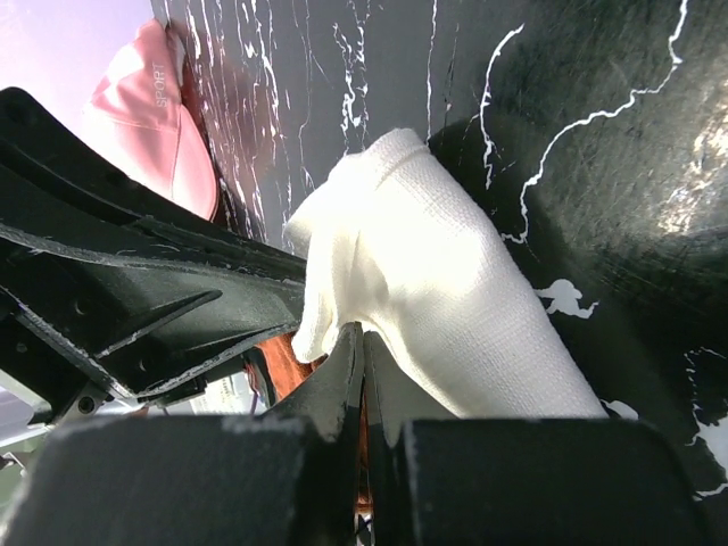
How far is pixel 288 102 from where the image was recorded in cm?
23.8

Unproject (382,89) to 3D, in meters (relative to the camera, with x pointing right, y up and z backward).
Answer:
(0.005, 0.066, -0.156)

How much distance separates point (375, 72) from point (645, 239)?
108mm

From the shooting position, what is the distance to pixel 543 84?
0.324 ft

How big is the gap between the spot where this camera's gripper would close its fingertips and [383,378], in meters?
0.053

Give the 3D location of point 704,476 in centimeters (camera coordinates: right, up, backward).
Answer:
(7.0, -4.1, -9.1)

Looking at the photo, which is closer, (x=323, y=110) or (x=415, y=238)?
(x=415, y=238)

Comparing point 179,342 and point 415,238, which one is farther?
point 179,342

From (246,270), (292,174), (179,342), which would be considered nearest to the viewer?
(246,270)

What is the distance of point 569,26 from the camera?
0.090 metres

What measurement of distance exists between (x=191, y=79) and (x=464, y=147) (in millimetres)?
431

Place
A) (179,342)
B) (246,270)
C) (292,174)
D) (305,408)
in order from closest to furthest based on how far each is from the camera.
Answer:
(305,408) → (246,270) → (179,342) → (292,174)

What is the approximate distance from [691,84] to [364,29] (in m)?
0.113

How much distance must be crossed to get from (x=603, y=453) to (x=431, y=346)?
3.72 inches

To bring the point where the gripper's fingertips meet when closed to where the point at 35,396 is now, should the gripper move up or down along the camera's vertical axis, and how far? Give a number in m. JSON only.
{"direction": "down", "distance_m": 0.020}

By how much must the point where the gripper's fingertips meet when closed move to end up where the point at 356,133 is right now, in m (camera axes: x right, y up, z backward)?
(-0.003, 0.078, -0.032)

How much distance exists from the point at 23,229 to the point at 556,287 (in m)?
0.144

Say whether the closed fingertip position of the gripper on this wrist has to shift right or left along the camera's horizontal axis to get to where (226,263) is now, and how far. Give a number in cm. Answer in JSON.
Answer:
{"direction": "left", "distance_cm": 4.3}

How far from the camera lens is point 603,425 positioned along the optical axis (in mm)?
33

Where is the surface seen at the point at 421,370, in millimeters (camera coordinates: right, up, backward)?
(16, -27, -132)

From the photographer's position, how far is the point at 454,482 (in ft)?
0.100

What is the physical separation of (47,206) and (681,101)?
15.8cm

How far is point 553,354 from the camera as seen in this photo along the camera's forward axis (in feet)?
0.369

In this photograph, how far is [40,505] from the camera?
0.029m

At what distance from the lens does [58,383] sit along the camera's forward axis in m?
0.151

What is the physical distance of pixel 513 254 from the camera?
122mm

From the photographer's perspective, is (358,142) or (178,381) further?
(358,142)
